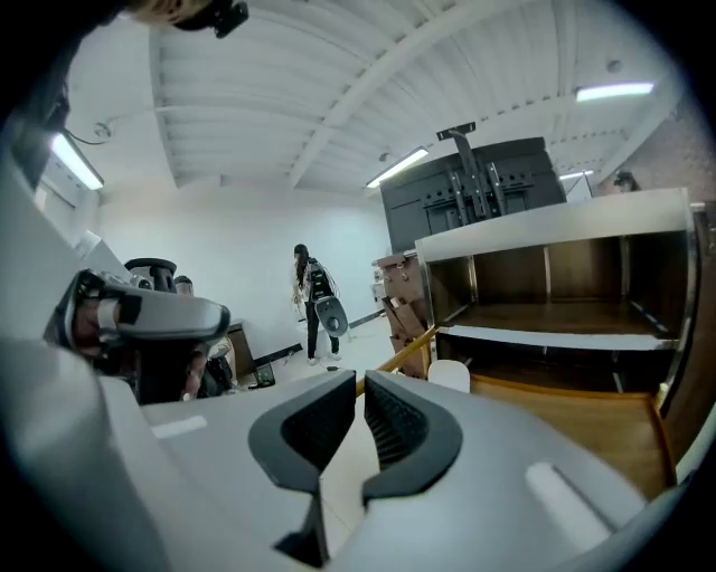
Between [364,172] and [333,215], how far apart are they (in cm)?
99.6

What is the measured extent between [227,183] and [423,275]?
2.976 metres

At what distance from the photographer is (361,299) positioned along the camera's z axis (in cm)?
333.3

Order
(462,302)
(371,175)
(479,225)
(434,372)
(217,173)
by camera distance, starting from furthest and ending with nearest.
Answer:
1. (371,175)
2. (217,173)
3. (462,302)
4. (434,372)
5. (479,225)

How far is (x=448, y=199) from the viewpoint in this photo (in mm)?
863

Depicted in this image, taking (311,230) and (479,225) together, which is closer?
(479,225)

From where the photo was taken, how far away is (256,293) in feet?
7.172

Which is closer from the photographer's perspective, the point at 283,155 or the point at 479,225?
the point at 479,225

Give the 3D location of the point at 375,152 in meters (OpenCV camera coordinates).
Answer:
(0.258, -2.167, 2.321)

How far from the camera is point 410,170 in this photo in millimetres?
1022

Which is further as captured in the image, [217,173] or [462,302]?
[217,173]

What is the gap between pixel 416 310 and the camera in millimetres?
600

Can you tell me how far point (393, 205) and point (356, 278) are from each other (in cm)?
218.7

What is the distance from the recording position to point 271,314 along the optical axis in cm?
229.7

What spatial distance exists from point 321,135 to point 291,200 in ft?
3.918

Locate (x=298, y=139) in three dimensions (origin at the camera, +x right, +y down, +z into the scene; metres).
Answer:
(-0.799, -1.920, 1.726)

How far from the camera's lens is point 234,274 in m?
2.008

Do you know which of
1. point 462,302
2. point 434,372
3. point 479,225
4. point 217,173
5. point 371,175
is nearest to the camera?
point 479,225

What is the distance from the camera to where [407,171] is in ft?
3.387

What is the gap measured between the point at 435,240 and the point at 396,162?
2351mm

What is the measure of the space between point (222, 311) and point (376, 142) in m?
2.974

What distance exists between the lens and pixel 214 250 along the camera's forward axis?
6.061 ft

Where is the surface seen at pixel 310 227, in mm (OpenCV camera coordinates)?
(-830, -994, 2724)
